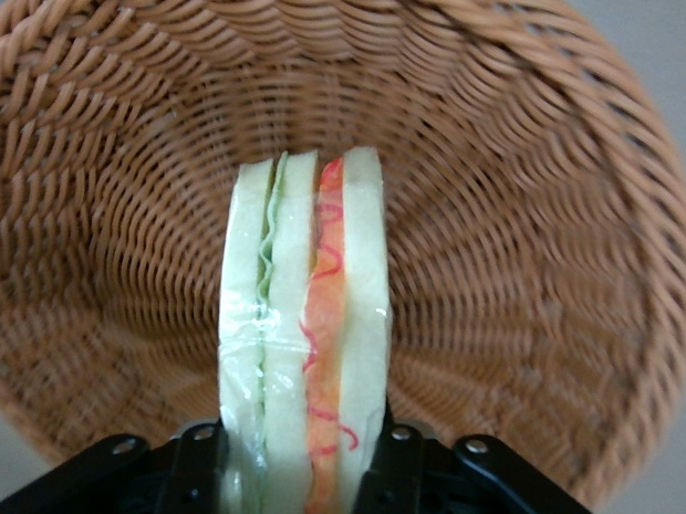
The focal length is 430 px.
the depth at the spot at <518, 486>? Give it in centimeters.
Roughly 9.3 cm.

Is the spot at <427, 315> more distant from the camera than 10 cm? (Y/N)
Y.

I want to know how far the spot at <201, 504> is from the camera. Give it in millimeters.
Roughly 84 mm.

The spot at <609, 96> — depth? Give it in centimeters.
Roughly 11.9 cm.

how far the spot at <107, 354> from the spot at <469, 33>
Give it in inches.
Roughly 8.9 in.

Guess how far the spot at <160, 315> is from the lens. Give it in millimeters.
Roughly 215 mm.

